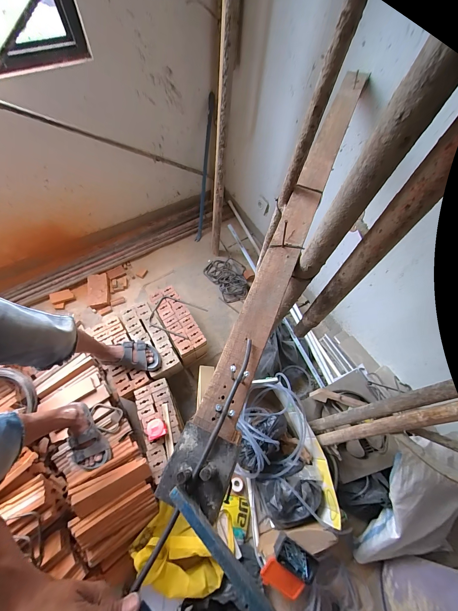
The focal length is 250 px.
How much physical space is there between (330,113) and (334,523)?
4.201ft

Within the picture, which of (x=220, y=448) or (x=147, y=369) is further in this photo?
(x=147, y=369)

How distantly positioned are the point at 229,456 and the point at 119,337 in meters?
0.94

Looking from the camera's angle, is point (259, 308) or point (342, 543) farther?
point (342, 543)

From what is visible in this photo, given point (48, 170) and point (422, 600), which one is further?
point (48, 170)

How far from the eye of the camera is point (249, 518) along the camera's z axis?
40.27 inches

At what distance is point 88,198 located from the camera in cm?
131.6

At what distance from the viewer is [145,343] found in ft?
3.58

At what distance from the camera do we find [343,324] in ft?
4.28

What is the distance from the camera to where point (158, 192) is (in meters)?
1.48

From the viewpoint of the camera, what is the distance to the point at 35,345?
1.962ft

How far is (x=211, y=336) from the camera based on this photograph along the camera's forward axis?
1.44 meters

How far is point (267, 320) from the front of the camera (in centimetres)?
41.3

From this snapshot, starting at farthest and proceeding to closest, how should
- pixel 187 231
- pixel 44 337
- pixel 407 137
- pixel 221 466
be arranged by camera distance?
pixel 187 231 → pixel 44 337 → pixel 221 466 → pixel 407 137

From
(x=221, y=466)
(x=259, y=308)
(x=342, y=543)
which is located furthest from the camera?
(x=342, y=543)

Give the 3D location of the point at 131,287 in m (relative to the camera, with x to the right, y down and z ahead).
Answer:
(-0.567, -0.105, 1.478)

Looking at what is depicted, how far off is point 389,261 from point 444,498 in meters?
0.89

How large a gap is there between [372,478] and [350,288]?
96.2 cm

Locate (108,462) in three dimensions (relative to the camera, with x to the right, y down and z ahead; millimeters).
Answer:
(-426, 556, 898)

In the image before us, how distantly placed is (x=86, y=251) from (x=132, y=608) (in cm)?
156.9

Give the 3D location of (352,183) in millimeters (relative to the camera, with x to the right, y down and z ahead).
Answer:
(149, -147, 305)

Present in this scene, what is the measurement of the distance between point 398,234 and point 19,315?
0.72 metres

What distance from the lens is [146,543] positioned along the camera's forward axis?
0.86 m
